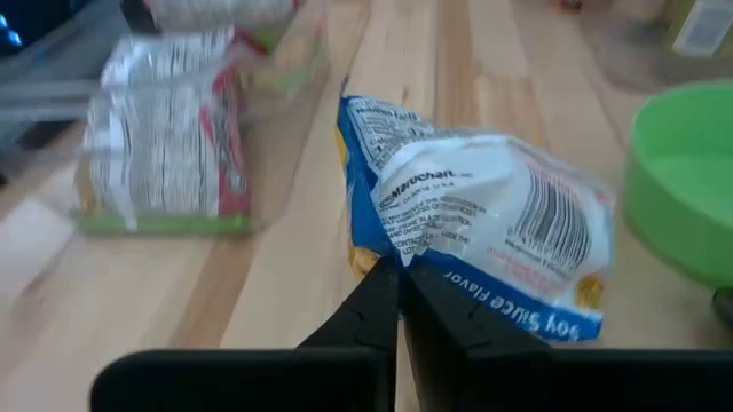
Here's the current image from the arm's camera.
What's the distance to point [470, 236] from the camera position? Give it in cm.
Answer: about 11.1 cm
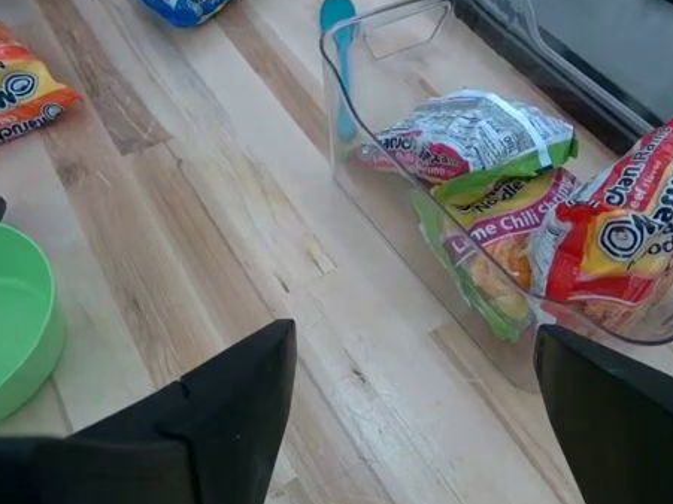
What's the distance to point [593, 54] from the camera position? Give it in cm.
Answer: about 201.0 cm
